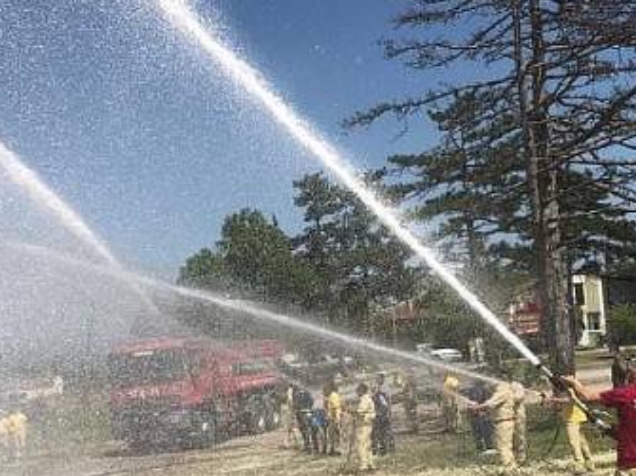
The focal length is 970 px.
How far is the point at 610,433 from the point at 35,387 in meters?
35.9

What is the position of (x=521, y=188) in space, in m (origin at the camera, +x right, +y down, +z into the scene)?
(4.79, -1.15, 22.88)

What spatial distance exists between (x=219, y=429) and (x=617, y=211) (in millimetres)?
14380

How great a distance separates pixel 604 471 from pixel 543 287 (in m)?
7.27

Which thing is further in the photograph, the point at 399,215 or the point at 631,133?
the point at 399,215

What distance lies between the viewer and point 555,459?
18731mm

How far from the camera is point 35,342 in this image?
40587 millimetres

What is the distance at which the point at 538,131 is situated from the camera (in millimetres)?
23063

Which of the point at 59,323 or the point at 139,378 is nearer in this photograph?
the point at 139,378

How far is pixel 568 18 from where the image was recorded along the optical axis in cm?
2200

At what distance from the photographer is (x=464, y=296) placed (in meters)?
29.2

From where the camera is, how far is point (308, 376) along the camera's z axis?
4174 centimetres

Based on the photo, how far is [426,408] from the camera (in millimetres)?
36549

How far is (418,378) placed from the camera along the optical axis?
32.6 m

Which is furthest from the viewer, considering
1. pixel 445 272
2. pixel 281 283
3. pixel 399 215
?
pixel 281 283

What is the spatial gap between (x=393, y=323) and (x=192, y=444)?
17685mm

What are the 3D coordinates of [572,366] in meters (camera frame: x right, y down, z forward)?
(6.08, 3.09, 22.99)

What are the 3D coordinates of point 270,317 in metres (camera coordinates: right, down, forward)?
(-2.40, 4.05, 48.89)

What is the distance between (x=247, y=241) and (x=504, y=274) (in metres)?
27.9

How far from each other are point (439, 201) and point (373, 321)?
102 feet

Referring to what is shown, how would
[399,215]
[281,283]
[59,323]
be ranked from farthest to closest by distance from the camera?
[281,283], [59,323], [399,215]

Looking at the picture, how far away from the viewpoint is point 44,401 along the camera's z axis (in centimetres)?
3593
